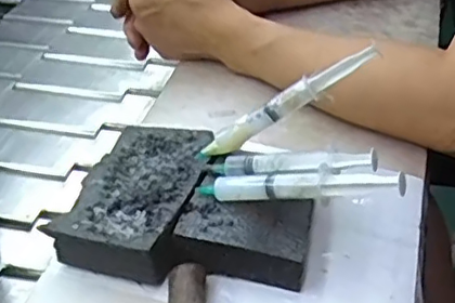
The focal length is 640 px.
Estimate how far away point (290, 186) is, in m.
0.410
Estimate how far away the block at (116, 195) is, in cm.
46.2
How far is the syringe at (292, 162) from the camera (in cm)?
43.6
